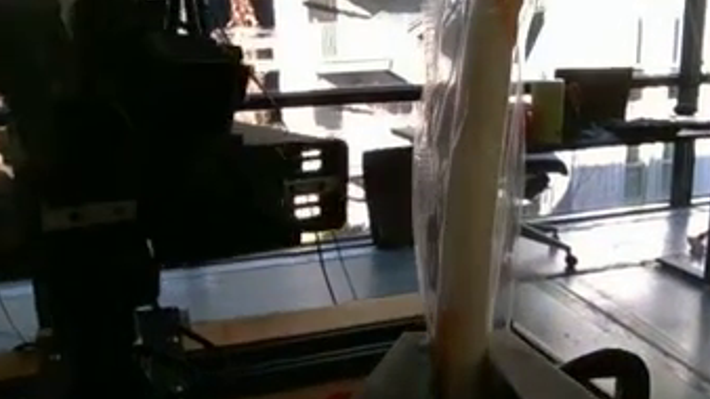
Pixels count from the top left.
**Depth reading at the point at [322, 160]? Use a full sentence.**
Measured from the camera, the point at [322, 160] is 1.3 feet away.

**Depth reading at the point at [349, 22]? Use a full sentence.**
Measured from the camera, the point at [349, 22] is 11.6 feet away.

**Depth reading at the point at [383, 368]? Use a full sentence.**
Measured from the camera, the point at [383, 368] is 0.3 feet away.

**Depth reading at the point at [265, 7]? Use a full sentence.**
Measured from the camera, the point at [265, 7] is 11.3 feet away.

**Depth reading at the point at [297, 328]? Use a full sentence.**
Measured from the camera, the point at [297, 328] is 2.3 feet away.

